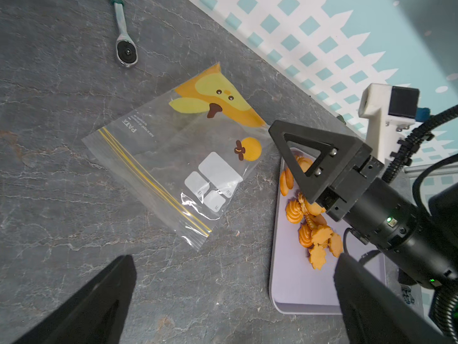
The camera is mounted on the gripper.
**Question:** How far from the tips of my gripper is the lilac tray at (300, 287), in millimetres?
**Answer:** 357 mm

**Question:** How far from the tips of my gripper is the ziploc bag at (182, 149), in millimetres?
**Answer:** 231 mm

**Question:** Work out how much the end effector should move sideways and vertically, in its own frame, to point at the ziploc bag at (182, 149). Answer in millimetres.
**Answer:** 72 mm to the left; 53 mm down

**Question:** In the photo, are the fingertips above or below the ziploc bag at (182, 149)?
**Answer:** below

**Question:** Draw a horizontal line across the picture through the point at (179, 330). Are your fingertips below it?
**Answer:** no

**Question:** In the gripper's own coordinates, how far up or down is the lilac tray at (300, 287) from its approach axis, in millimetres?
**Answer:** 290 mm down

